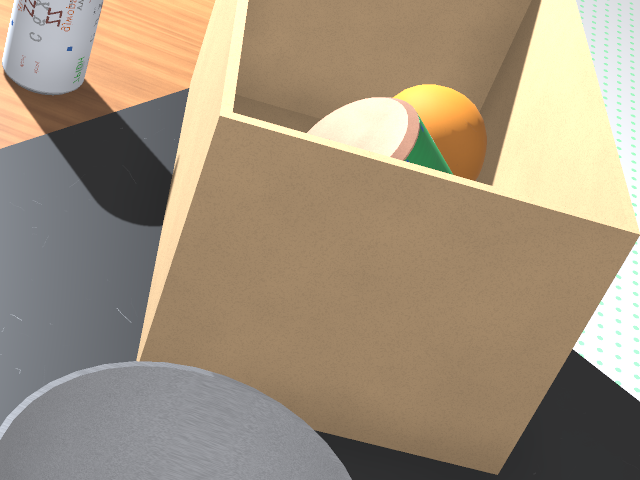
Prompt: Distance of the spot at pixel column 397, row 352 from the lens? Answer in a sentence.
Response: The picture puts the spot at pixel column 397, row 352 at a depth of 65.9 centimetres.

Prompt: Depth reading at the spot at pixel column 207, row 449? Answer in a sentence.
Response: From where the picture was taken, the spot at pixel column 207, row 449 is about 62.0 centimetres away.

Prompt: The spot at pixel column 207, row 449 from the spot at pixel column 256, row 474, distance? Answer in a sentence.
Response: From the spot at pixel column 207, row 449 to the spot at pixel column 256, row 474 it is 2.6 centimetres.

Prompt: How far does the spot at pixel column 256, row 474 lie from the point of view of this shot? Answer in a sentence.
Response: Looking through the camera, the spot at pixel column 256, row 474 is about 61.6 centimetres away.

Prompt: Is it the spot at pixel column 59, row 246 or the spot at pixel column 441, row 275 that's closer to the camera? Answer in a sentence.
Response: Between the spot at pixel column 59, row 246 and the spot at pixel column 441, row 275, the one that comes first in depth is the spot at pixel column 441, row 275.

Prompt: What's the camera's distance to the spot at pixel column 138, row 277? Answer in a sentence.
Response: The spot at pixel column 138, row 277 has a depth from the camera of 74.2 centimetres.

